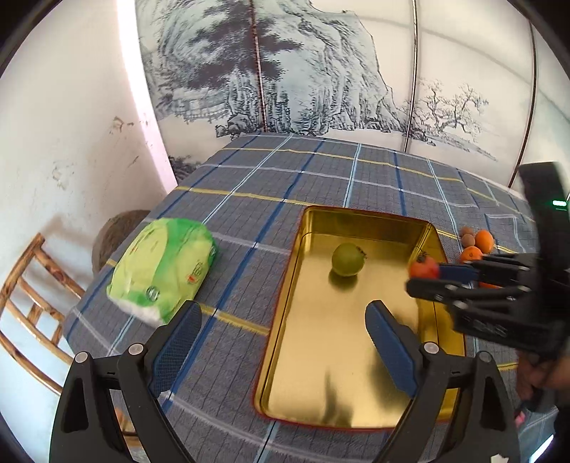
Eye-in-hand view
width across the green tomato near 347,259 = 1.5 inches
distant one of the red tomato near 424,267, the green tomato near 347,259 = The green tomato
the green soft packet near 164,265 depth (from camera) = 8.3 inches
